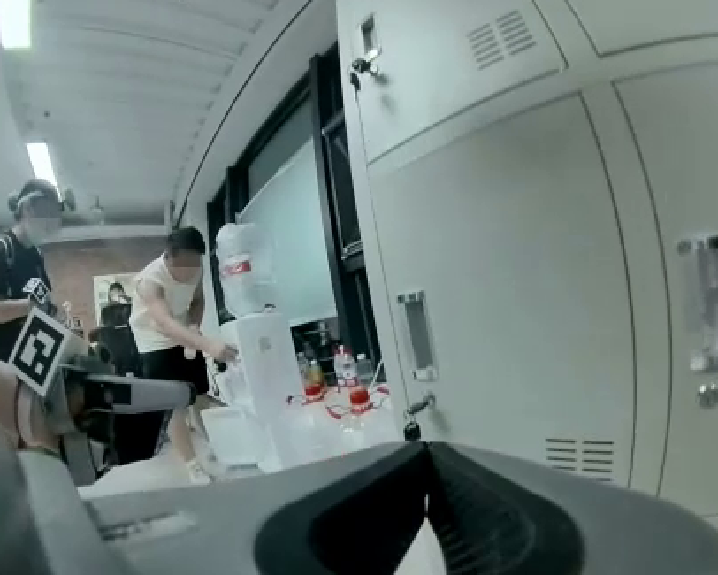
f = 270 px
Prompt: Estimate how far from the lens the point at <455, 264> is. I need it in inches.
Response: 10.6 inches.

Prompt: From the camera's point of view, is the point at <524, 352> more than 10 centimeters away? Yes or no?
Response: Yes.

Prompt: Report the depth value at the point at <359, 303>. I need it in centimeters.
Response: 156.0 centimeters.

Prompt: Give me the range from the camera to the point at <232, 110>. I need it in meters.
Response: 2.150 meters.

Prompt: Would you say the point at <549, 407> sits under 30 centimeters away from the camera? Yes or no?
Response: Yes.

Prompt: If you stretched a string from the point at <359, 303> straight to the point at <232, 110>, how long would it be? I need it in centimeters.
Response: 209.7 centimeters.

